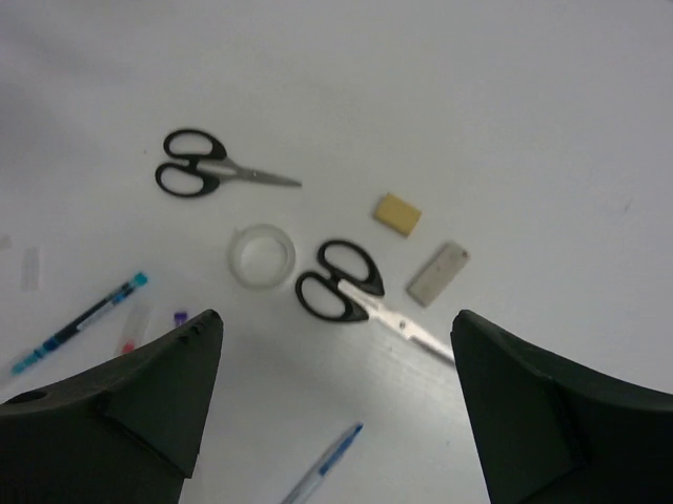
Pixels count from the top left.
1. Coming at the tape roll from the side opposite the beige eraser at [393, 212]: is that the right or left in the camera image?
left
2. Hauling the beige eraser over to the tape roll, which side of the beige eraser is the trailing side, left or right?
right
